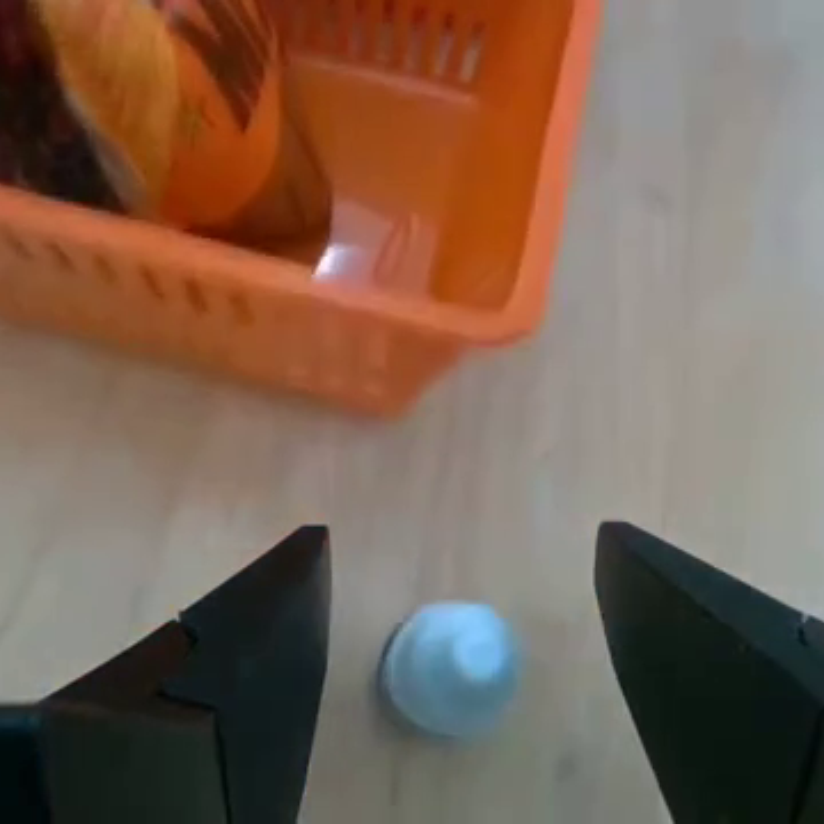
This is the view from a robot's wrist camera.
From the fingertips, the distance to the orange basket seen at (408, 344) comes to 3.1 centimeters.
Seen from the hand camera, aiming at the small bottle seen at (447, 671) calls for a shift down.
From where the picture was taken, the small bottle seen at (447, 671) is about 11.4 centimeters away.
